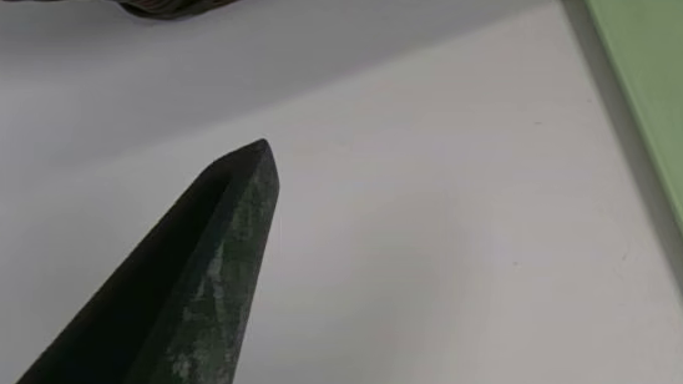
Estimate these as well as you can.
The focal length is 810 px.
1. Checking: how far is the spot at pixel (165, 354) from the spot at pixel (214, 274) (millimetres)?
17
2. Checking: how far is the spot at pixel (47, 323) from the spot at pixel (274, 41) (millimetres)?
138
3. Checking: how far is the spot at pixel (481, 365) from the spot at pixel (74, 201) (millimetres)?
173
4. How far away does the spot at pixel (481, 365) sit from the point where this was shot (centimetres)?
28.3
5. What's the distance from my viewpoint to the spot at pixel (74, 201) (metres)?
0.341
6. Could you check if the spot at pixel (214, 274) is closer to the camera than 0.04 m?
No.
